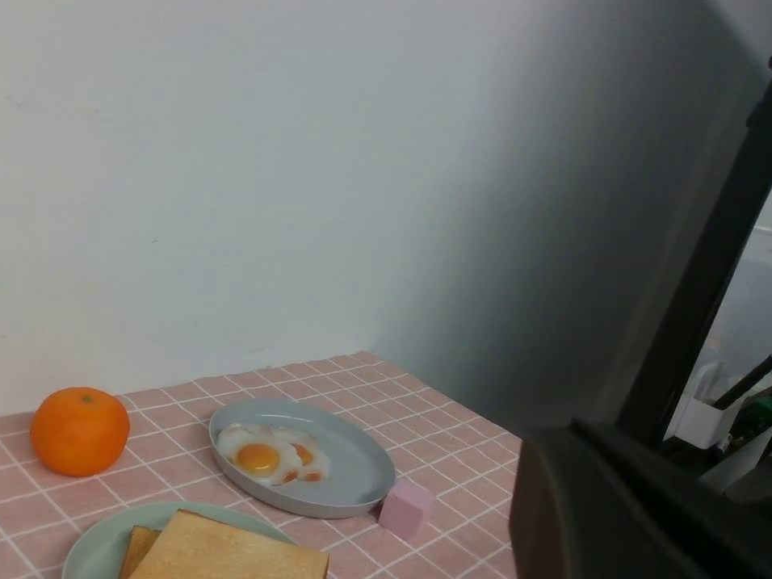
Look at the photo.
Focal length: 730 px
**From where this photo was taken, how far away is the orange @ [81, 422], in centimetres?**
~57.8 cm.

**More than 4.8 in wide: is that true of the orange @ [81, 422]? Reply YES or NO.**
NO.

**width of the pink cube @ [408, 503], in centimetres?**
~3.9 cm.

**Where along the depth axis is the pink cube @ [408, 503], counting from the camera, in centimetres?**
~64.7 cm.

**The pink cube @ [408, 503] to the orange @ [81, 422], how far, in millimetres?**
~290 mm.

